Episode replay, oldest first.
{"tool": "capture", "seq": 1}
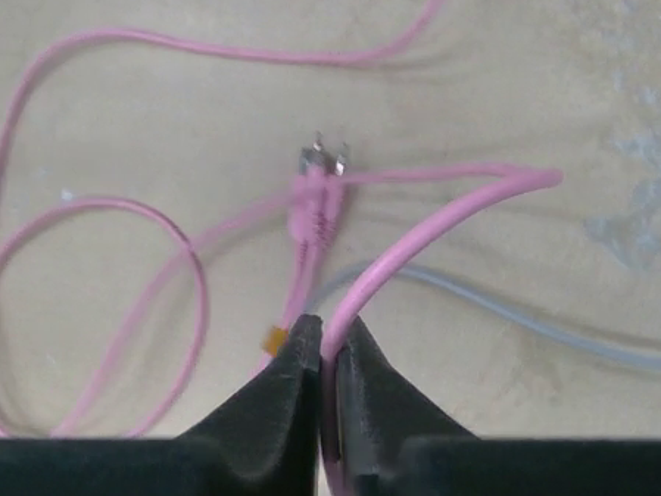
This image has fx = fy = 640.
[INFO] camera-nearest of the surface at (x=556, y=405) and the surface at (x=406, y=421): The surface at (x=406, y=421)
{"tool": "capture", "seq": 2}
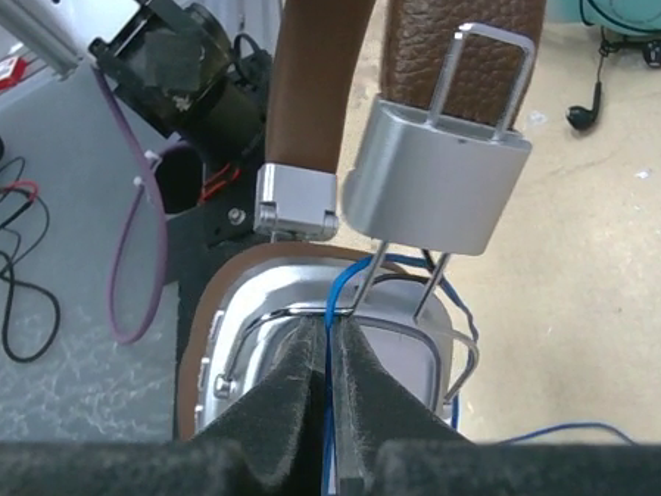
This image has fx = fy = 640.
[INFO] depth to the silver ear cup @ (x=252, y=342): 6.1 in
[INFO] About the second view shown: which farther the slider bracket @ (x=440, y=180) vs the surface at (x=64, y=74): The surface at (x=64, y=74)
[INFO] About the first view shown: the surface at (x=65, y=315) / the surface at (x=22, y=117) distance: 4.3 in
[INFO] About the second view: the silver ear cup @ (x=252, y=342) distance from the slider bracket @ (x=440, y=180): 2.5 in
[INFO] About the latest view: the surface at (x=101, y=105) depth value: 28.1 in
